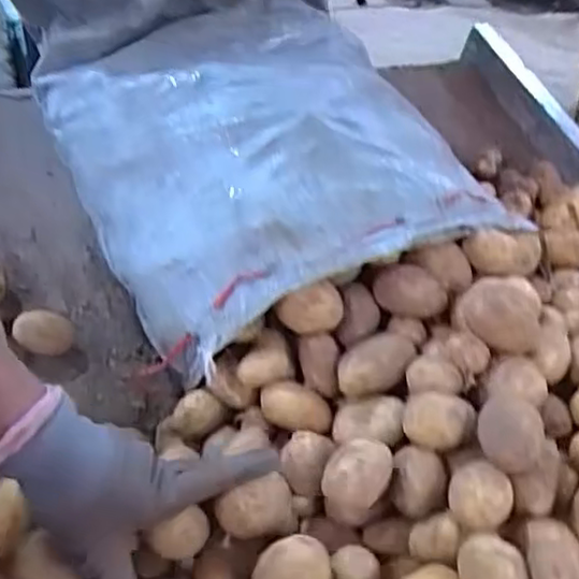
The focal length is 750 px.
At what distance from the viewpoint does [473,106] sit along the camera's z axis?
987mm

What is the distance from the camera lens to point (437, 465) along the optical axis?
0.499 meters

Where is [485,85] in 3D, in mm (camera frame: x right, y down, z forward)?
(259, -270, 982)

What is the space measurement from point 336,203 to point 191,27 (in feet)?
0.913

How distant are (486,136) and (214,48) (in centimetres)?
44.0

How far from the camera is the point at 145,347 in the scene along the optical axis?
2.117 feet

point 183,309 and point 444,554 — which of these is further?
point 183,309

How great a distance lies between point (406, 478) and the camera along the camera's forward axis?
1.644 feet

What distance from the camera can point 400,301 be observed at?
573 mm

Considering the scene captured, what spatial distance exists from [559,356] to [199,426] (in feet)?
0.916

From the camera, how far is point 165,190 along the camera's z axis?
0.630 metres

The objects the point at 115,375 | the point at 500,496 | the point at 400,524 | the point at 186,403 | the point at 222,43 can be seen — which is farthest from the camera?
the point at 222,43

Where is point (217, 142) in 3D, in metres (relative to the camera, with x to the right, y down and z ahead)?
(-0.060, -0.123, 0.627)

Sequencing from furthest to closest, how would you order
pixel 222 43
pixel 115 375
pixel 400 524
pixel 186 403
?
pixel 222 43
pixel 115 375
pixel 186 403
pixel 400 524

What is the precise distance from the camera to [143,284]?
2.023 ft

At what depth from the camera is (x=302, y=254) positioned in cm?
56.1

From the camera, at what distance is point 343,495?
1.563ft

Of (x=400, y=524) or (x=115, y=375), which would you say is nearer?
(x=400, y=524)

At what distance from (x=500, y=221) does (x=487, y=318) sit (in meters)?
0.109

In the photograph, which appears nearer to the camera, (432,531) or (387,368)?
(432,531)

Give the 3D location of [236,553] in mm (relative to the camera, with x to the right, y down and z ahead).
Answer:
(-34, 172, 496)

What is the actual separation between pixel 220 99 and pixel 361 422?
0.301 metres
